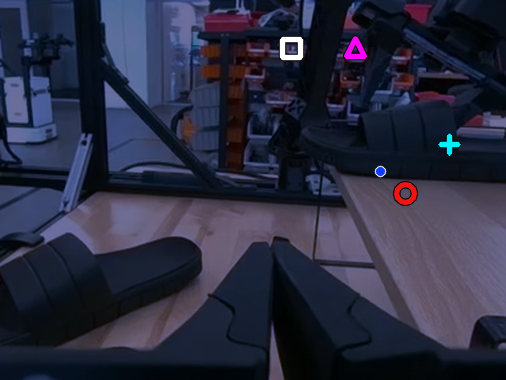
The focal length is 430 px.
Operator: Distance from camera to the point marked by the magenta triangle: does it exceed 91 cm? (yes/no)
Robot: yes
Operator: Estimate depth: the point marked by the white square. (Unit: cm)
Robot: roughly 212.3 cm
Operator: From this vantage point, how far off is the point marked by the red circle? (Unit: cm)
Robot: roughly 34.0 cm
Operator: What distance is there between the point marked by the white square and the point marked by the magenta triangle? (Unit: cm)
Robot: roughly 30.3 cm
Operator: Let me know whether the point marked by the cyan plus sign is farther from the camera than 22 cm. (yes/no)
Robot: yes
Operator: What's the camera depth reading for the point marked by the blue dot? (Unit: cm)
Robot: roughly 37.5 cm
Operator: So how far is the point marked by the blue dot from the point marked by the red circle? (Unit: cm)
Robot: roughly 4.0 cm
